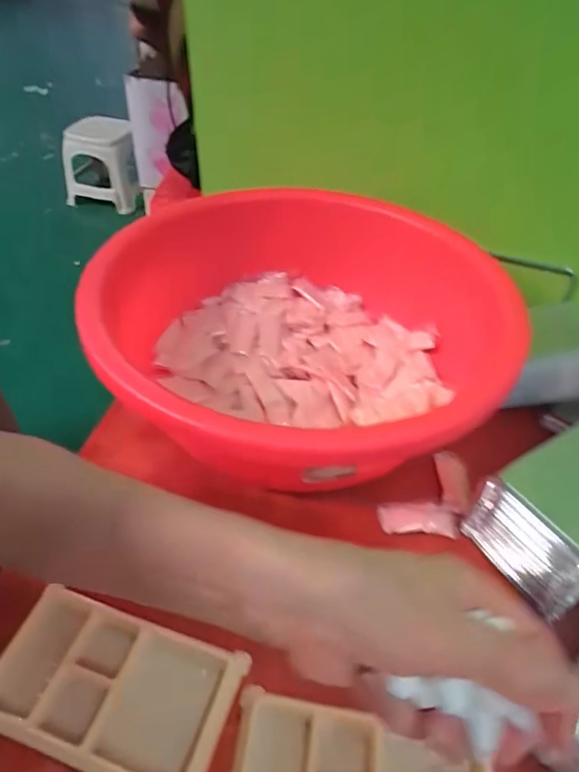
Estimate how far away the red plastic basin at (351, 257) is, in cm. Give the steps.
Edges: (78, 336), (531, 336)
Actual size ≈ 36.2 cm
Apparent size = 531 - 78 = 453 px
Focal length ≈ 500 px
Depth = focal length * actual size / apparent size = 500 * 36.2 / 453 = 40.0 cm
